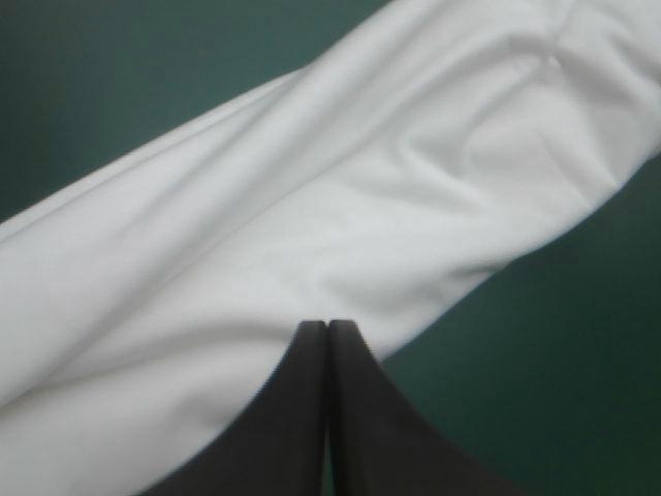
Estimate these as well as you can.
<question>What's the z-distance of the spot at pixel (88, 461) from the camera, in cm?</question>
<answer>19.7</answer>
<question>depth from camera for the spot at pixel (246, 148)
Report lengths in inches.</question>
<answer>8.9</answer>
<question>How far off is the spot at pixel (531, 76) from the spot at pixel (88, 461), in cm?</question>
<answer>27.2</answer>
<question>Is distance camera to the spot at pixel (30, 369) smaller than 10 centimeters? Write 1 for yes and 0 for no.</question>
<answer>0</answer>
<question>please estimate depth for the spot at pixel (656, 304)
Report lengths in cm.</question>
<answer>26.9</answer>
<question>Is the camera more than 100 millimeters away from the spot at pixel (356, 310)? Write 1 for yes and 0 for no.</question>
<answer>1</answer>
